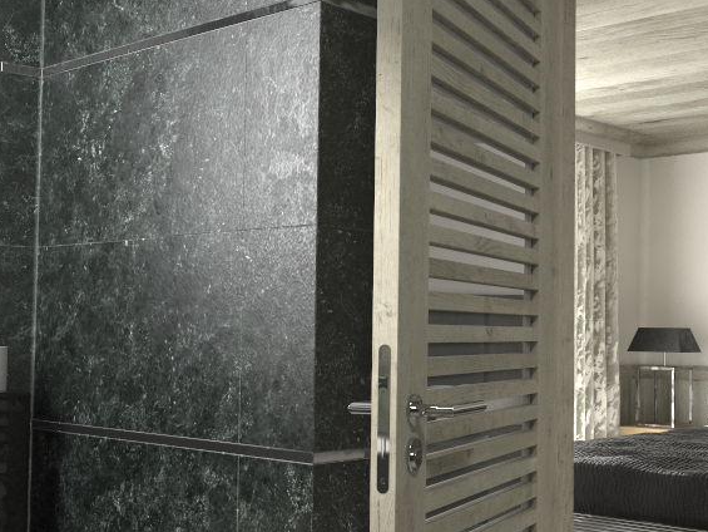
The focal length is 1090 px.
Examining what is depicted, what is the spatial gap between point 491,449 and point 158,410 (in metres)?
1.09

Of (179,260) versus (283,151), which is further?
(179,260)

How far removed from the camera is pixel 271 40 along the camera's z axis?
9.36 ft

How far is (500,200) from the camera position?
2.52 m

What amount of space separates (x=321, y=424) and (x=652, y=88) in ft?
13.8

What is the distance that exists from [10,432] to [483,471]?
62.0 inches

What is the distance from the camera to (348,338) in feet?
9.02

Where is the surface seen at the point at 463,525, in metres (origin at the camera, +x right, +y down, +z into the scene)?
(0.23, 0.54, 2.28)

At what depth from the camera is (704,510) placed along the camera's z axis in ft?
14.6

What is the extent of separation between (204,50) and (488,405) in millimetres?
1281

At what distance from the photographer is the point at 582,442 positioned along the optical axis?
5682mm

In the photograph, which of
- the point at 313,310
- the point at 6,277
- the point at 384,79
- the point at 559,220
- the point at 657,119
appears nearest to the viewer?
the point at 384,79

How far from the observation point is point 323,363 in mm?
2690

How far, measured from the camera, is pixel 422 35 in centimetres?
212

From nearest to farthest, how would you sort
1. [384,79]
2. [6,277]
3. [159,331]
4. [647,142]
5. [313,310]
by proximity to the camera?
[384,79], [313,310], [159,331], [6,277], [647,142]

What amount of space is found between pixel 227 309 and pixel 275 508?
0.54 m

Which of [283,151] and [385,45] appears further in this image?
[283,151]

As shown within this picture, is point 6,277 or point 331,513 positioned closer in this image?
point 331,513

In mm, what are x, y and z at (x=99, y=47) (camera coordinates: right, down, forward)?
(-758, -660, 3455)

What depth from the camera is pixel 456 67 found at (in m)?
2.33

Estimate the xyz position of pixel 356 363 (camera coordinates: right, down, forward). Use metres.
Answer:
(0.01, 0.24, 2.76)

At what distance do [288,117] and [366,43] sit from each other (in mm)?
279

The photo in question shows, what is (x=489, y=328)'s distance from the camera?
2.44 m
